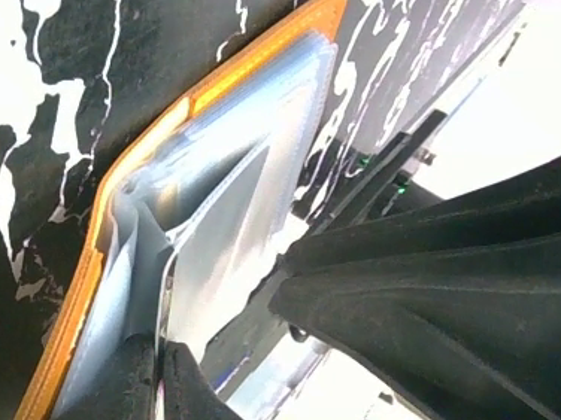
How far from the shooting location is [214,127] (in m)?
0.13

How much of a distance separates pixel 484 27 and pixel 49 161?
413mm

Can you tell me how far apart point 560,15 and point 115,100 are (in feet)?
1.96

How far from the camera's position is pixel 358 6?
203mm

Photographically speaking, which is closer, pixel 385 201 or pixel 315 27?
pixel 315 27

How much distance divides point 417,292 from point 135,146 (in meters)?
0.09

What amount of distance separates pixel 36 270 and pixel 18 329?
0.01 meters

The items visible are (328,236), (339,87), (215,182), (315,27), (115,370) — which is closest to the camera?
(115,370)

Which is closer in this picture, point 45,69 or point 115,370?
point 45,69

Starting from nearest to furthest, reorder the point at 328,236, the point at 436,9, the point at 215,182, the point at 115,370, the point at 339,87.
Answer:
the point at 115,370
the point at 215,182
the point at 328,236
the point at 339,87
the point at 436,9

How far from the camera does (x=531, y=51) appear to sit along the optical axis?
2.153 ft

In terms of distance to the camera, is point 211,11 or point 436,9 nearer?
point 211,11

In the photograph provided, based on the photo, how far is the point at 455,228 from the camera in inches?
7.26

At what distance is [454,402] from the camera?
0.18 meters

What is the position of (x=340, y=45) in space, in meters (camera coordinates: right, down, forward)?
(0.017, -0.050, 0.208)

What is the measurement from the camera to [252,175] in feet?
0.50

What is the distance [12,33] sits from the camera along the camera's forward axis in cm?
8.0

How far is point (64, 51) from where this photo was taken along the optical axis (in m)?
0.09

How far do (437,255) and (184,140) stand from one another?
0.257ft

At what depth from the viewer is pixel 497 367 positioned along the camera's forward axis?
0.17m

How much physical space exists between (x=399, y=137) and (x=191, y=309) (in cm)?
29.5

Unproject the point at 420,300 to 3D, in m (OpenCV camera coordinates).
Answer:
(0.035, 0.024, 0.173)

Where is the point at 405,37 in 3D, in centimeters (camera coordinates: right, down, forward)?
(4.8, -6.9, 28.0)
